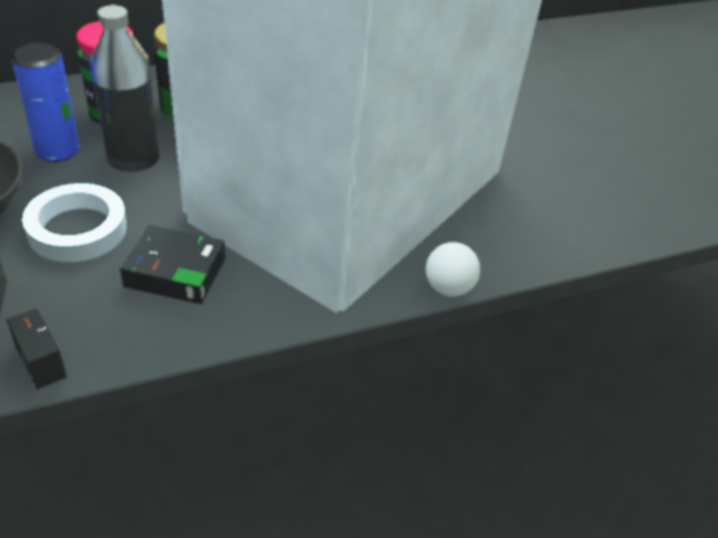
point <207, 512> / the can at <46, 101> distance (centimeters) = 86
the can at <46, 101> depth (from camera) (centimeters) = 90
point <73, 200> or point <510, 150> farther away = point <510, 150>
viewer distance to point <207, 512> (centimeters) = 146
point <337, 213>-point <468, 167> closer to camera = point <337, 213>
